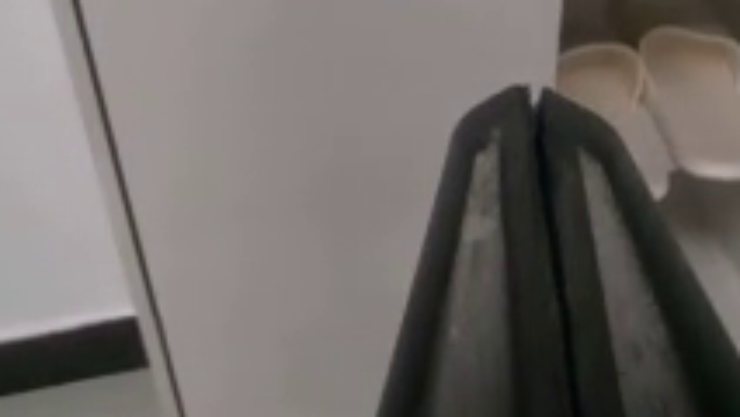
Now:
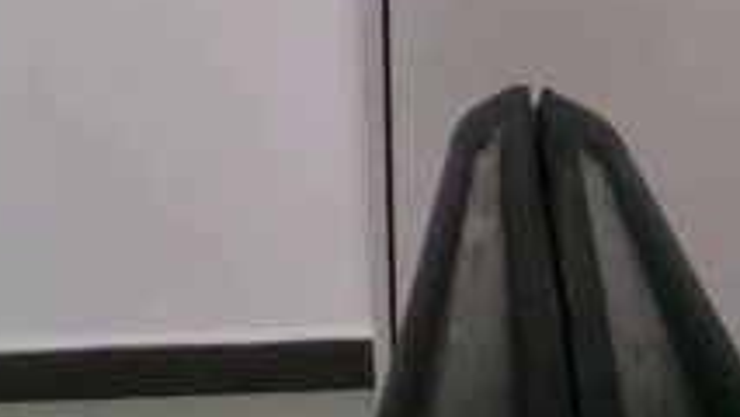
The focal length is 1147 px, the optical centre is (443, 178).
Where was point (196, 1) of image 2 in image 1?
out of view
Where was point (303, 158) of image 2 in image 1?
[59, 142]
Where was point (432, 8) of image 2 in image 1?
out of view
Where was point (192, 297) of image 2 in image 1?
out of view
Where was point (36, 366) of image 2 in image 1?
out of view
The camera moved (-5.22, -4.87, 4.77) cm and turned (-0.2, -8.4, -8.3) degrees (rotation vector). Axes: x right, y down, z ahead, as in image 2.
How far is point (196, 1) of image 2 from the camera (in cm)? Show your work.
Match in image 1: out of view, so can't triangulate
Estimated depth ≈ 77.8 cm
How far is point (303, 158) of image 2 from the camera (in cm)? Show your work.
Match in image 1: (59, 142)
Lens distortion: small
Corrected for the turn = (59, 142) rotated by (0.2, 8.4, 8.3) degrees = (247, 98)
Shift in y = 98 − 158 = -60 px
Pixels from centre = 98 − 178 = -80 px
Depth = (focal length × move down − pixels from centre × move ahead) / shift = (1147 × (-4.87) − (-80) × 4.77) / (-60) = (-5585.89 − (-381.6)) / (-60) = -5204.29 / (-60) = 86.7 cm
